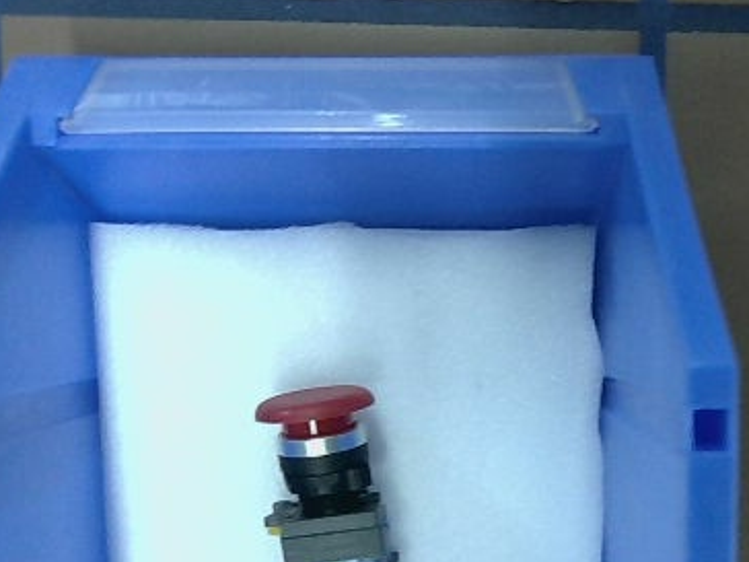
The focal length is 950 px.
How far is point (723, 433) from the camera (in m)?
0.22
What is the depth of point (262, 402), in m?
0.31
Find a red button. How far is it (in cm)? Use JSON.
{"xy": [311, 412], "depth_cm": 29.2}
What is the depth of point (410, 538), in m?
0.34
